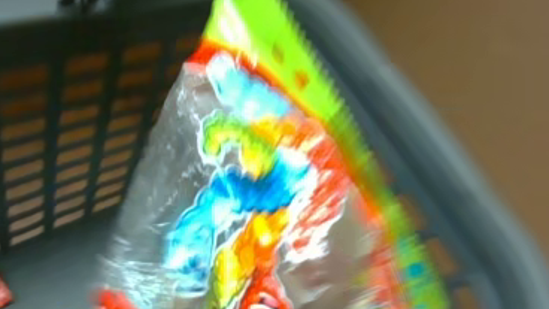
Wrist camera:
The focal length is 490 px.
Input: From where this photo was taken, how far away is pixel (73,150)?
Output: Around 0.339 m.
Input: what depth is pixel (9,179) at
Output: 0.320 m, roughly.
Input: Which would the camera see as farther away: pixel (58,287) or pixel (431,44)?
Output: The more distant is pixel (431,44).
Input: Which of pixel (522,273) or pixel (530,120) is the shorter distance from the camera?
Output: That's pixel (522,273).
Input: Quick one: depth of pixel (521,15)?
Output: Its depth is about 0.490 m.
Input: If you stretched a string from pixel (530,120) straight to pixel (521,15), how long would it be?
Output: I'd say 0.103 m.
